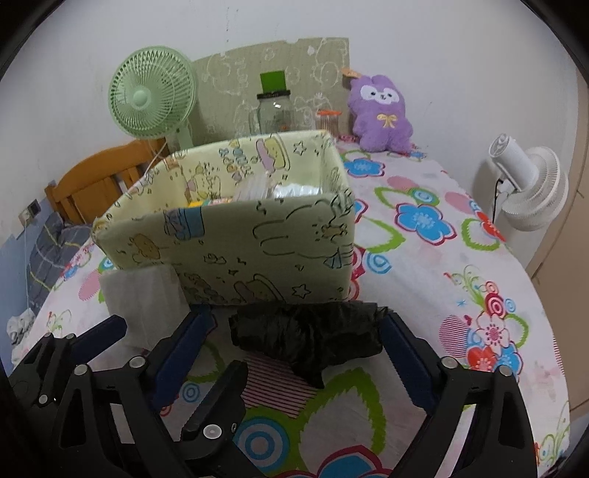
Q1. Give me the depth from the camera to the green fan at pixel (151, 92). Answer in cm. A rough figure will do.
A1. 29

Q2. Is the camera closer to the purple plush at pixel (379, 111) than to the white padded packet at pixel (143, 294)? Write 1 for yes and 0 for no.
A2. 0

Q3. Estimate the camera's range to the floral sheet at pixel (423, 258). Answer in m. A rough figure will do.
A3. 0.20

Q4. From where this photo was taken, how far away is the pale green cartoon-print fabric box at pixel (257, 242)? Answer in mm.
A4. 128

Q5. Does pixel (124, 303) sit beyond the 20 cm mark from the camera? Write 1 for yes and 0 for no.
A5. 0

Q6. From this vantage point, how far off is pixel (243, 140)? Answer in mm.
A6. 224

